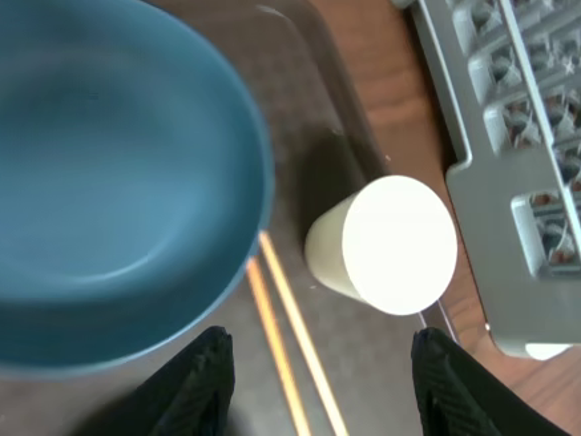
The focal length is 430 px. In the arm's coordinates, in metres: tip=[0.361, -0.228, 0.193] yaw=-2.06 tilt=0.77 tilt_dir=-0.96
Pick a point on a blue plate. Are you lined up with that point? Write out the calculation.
Blue plate: pixel (83, 161)
Where the gripper would land if lowered vertically: (204, 312)
Error right in the picture ≈ -0.071 m
Error up in the picture ≈ 0.087 m
Picture right, in the arm's axes = (cos(yaw), sin(yaw)) = (cos(-2.06), sin(-2.06)) = (-0.470, -0.883)
Picture up, in the arm's axes = (-sin(yaw), cos(yaw)) = (0.883, -0.470)
Move = error right · picture right + error up · picture up = -0.071 · (-0.470, -0.883) + 0.087 · (0.883, -0.470) = (0.110, 0.022) m
New position = tip + move = (0.361, -0.228) + (0.110, 0.022) = (0.471, -0.206) m
Distance to move = √(0.110² + 0.022²) = 0.112 m
Lined up (within 0.02 m)? 0.112 ≥ 0.02, so no
